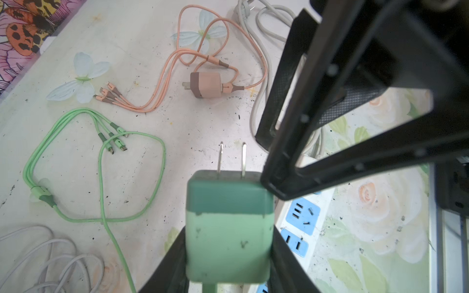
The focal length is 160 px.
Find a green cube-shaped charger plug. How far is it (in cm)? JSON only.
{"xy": [230, 204], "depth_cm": 7.1}
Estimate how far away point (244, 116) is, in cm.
27.7
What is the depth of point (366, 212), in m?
0.229
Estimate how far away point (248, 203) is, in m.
0.071
